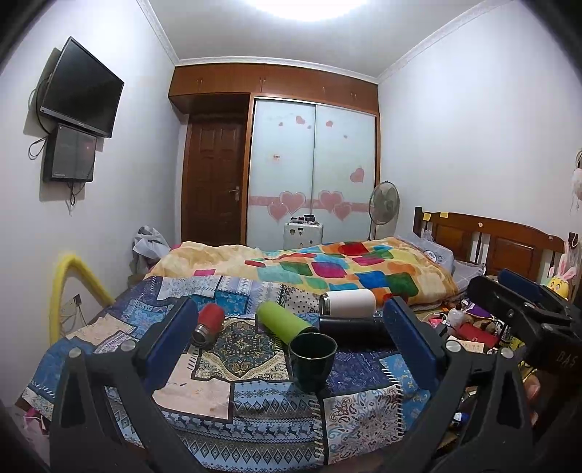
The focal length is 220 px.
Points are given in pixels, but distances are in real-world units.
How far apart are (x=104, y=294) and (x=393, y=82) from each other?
334.2cm

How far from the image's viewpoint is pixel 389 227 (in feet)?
7.483

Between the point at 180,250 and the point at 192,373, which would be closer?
the point at 192,373

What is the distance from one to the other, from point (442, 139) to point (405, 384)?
1819 mm

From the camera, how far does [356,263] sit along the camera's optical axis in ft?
3.814

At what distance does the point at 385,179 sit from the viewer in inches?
93.60

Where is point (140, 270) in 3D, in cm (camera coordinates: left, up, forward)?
(135.6, -32.5, 166.6)

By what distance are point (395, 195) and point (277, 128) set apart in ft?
4.705

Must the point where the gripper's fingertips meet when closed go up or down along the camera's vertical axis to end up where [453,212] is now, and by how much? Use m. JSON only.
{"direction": "up", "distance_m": 0.197}

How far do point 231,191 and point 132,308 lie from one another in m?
2.402

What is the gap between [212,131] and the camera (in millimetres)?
2695

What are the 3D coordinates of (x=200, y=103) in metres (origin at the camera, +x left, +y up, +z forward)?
(1.132, 1.634, 2.285)

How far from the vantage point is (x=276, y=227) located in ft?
8.005

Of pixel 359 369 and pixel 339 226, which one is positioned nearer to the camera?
pixel 359 369

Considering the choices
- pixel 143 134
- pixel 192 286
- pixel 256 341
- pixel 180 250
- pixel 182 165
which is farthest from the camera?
pixel 182 165

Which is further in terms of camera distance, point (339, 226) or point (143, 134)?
point (339, 226)

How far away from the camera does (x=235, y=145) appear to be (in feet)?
9.064

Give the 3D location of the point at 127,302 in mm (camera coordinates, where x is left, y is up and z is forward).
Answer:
(601, -248, 629)

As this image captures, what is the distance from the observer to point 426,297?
0.918m

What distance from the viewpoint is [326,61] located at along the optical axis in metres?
2.036

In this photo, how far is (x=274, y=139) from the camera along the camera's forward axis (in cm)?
228.6

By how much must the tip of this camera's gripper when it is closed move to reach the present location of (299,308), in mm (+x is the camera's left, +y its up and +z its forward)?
(-30, -230, 642)

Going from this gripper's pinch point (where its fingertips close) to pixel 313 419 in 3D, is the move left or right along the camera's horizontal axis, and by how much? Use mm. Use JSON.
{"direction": "right", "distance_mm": 32}

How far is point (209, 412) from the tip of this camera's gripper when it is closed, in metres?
0.268

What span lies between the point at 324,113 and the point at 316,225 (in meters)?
1.315

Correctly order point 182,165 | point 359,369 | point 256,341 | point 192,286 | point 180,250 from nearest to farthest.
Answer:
point 359,369 → point 256,341 → point 192,286 → point 180,250 → point 182,165

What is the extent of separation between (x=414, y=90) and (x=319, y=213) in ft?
5.621
